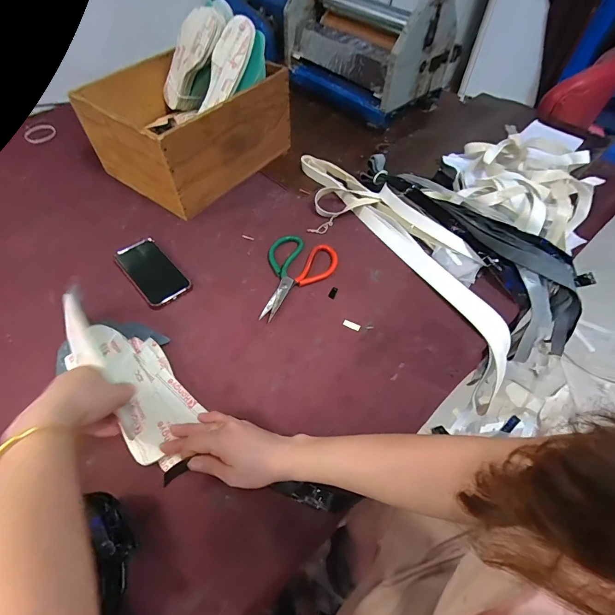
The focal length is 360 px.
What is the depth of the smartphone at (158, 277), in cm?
61.4
